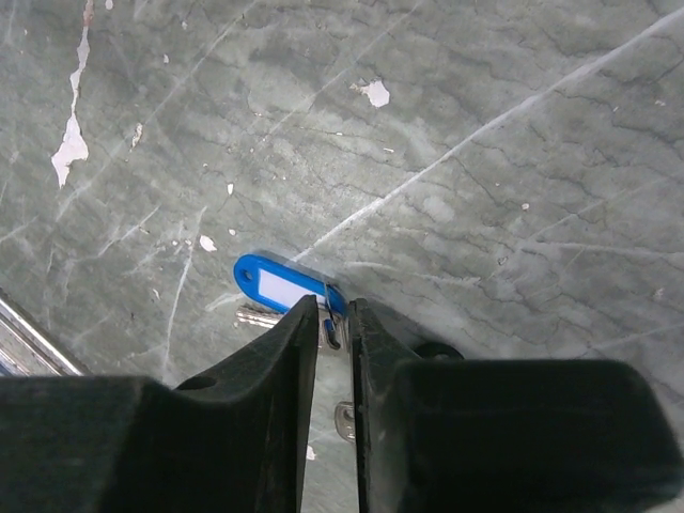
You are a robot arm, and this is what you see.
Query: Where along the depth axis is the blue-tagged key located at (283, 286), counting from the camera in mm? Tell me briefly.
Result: I'd say 163 millimetres.
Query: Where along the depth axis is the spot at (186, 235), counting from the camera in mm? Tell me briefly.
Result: I'd say 180 millimetres.
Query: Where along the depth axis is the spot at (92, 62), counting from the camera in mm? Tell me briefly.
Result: I'd say 168 millimetres.
